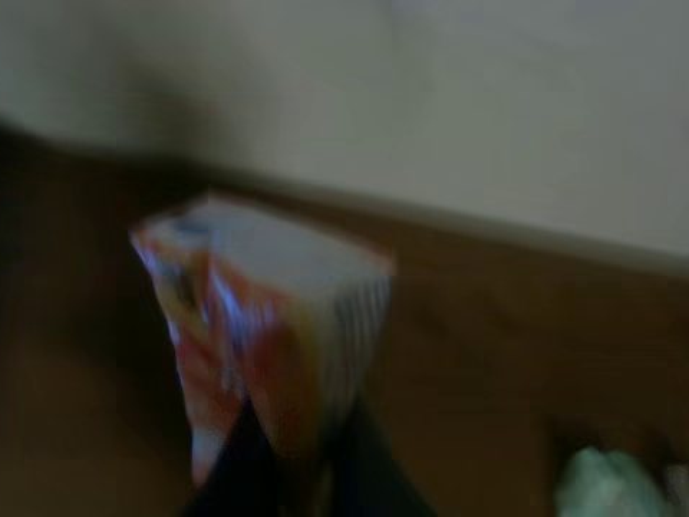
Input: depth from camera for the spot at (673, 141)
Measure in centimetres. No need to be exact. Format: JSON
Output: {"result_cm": 30}
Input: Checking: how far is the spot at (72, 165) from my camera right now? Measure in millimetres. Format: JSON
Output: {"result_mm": 243}
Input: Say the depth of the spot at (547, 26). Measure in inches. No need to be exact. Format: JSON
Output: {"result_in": 8}
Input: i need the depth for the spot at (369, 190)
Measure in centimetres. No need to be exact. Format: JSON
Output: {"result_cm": 32}
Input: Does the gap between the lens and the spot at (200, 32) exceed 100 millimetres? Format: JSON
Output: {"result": true}
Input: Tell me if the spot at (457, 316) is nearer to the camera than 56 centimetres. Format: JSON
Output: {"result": true}
